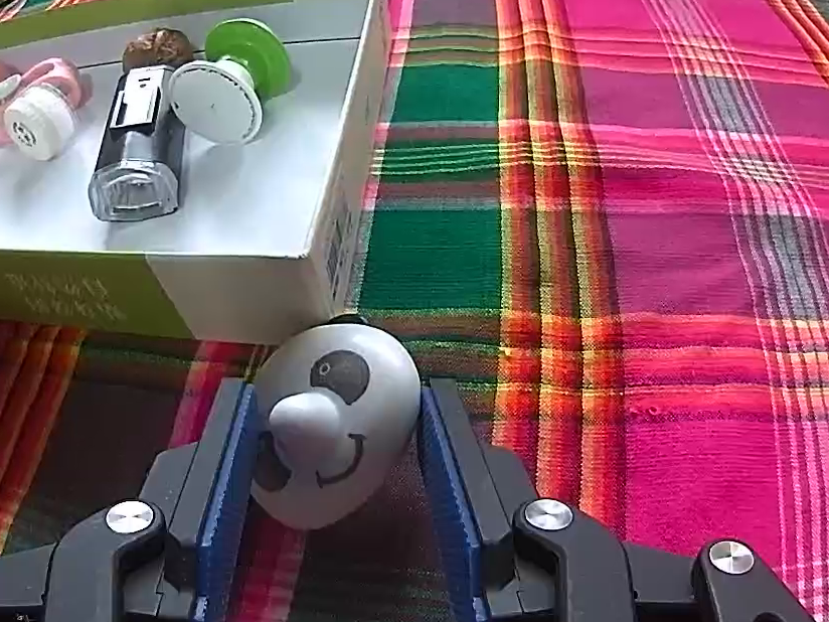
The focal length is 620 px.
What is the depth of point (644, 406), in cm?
12.5
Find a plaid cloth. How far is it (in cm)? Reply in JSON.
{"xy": [712, 261], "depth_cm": 14.6}
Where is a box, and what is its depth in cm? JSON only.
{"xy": [254, 256], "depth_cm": 12.8}
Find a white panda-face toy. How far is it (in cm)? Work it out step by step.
Location: (337, 393)
Edges: (335, 521), (337, 322)
Size in pixels = √((337 − 335)² + (521 − 322)²) = 199 px
Actual size ≈ 4.0 cm
Distance = focal length × actual size ÷ size in pixels = 620 × 4.0 ÷ 199 = 12.5 cm
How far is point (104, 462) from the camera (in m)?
0.142
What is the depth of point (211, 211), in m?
0.192
